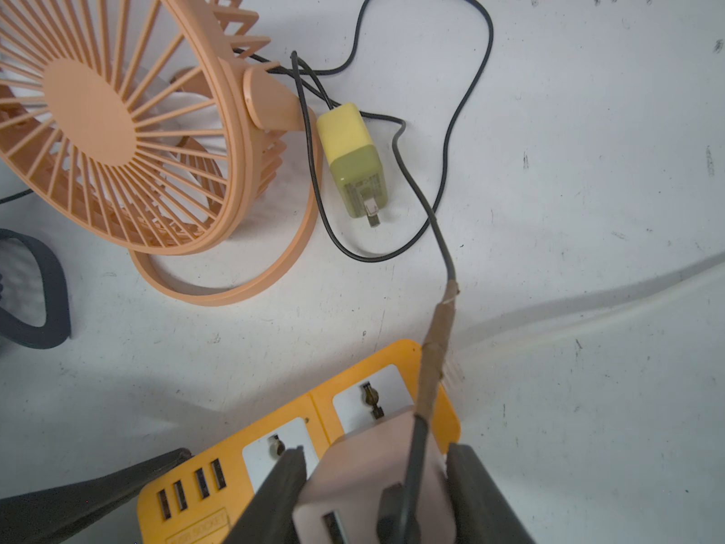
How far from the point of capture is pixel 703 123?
0.194 m

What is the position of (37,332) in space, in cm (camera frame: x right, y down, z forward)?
(-20.1, 3.5, 17.6)

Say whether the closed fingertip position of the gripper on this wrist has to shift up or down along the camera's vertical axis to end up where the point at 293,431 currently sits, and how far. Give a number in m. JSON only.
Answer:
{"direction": "down", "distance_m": 0.023}

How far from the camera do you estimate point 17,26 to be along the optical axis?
4.33 inches

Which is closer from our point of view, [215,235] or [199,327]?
[215,235]

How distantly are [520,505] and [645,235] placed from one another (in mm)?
153

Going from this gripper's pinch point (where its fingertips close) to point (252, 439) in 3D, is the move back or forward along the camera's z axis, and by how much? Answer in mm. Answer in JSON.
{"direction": "forward", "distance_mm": 60}

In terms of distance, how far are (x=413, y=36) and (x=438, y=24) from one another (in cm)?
2.0

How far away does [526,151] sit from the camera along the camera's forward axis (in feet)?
0.654

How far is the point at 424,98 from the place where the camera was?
21.6 centimetres

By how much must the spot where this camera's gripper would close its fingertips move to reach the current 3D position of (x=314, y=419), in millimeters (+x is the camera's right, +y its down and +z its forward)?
(-20, 17, 59)

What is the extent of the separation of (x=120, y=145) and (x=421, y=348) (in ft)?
0.553

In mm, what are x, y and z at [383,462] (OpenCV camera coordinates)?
(6, 51, 87)

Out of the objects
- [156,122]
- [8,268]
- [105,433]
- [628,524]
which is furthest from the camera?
[8,268]

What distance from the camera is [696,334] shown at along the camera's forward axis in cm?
16.4

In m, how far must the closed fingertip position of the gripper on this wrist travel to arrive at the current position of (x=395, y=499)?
0.019

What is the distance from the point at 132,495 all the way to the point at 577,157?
0.312m

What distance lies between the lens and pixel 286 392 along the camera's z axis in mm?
174

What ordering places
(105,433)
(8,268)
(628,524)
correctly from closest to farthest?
(628,524), (105,433), (8,268)

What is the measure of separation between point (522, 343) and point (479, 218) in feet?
0.235

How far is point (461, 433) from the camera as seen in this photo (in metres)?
0.161

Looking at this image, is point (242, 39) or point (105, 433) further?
point (105, 433)

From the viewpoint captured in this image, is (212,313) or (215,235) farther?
(212,313)

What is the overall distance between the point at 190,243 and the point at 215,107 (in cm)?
6.6

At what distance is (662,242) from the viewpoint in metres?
0.178

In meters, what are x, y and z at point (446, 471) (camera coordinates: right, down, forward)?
(0.024, 0.053, 0.086)

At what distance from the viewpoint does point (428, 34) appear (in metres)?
0.230
